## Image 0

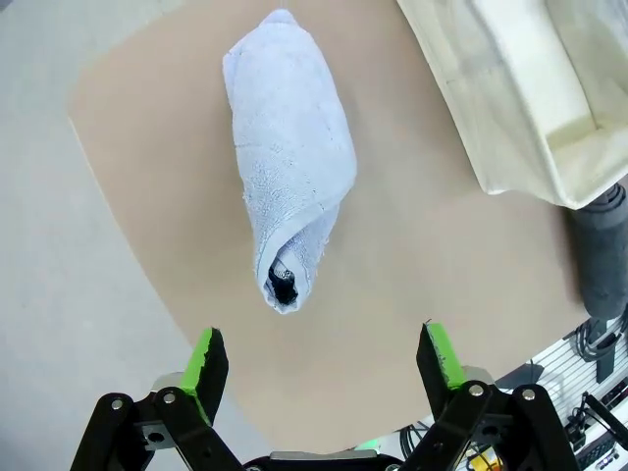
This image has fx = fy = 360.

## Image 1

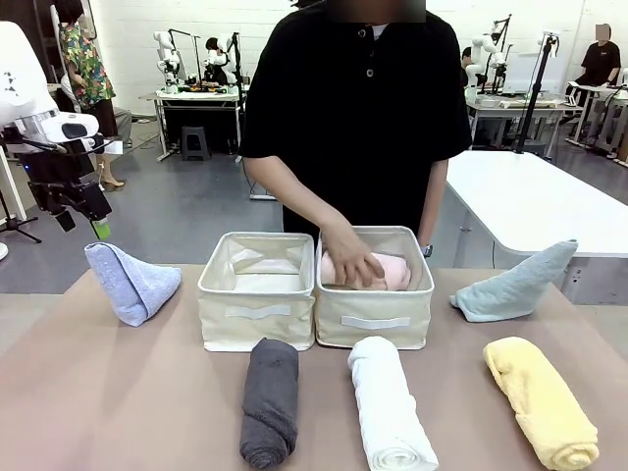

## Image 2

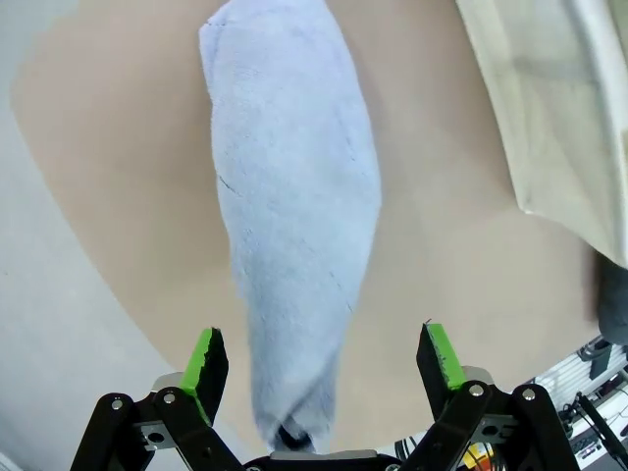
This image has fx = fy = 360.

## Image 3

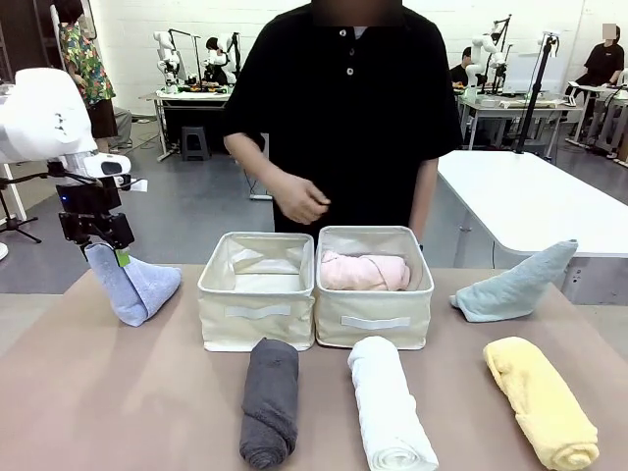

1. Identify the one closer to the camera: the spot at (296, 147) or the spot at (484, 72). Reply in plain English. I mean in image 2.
The spot at (296, 147), it seems.
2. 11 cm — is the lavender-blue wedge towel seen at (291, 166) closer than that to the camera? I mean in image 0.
No
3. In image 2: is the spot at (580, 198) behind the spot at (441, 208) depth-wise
No
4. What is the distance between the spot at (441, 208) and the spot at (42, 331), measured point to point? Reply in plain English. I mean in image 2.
The distance is about 180.8 cm.
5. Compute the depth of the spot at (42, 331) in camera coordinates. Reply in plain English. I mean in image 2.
131.9 cm from the camera.
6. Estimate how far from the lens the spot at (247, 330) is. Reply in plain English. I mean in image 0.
Looks like 39.0 cm.
